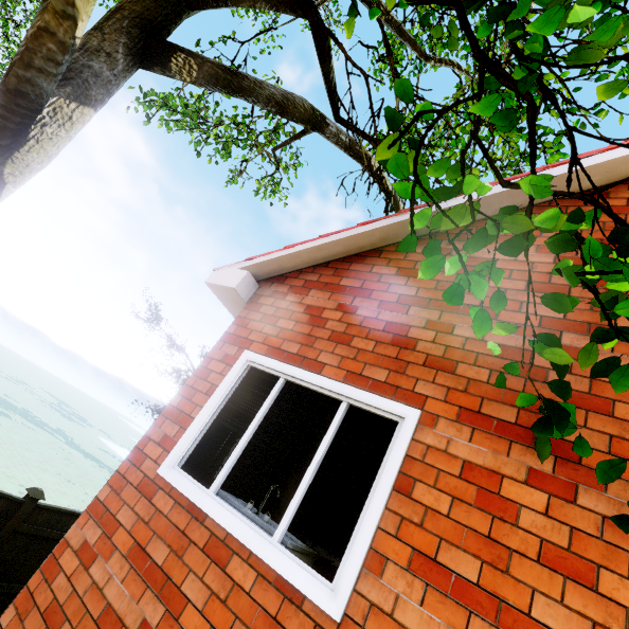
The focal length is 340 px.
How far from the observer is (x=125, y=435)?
5609 cm

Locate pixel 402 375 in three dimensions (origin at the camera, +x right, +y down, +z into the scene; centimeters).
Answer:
(76, 52, 291)

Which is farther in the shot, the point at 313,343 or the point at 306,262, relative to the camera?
the point at 306,262

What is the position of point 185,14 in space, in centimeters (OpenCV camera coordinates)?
(-148, -346, 387)

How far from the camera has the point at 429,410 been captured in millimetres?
2631

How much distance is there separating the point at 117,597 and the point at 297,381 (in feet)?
6.83

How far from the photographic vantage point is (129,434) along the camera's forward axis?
6152cm

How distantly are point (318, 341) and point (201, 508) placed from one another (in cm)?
176

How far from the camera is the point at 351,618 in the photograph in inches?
79.7

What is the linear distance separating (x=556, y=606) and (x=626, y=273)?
5.62ft

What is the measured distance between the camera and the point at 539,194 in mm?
1454

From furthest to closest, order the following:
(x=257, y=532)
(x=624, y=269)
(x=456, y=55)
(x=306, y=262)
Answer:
(x=456, y=55), (x=306, y=262), (x=257, y=532), (x=624, y=269)

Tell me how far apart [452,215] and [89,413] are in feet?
218

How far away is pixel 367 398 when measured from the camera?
9.38 ft

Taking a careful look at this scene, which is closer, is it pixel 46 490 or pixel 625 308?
pixel 625 308

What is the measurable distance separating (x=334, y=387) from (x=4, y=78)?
3.84 meters

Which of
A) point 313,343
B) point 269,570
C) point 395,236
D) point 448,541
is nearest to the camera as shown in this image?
point 448,541

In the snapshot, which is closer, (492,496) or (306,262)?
(492,496)

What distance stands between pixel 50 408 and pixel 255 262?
4495 cm

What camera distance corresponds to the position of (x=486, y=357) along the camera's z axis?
2.73 metres

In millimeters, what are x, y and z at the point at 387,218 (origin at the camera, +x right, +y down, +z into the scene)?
(857, -1128, 3938)

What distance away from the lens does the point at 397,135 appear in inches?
64.5

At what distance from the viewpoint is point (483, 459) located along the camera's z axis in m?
2.29
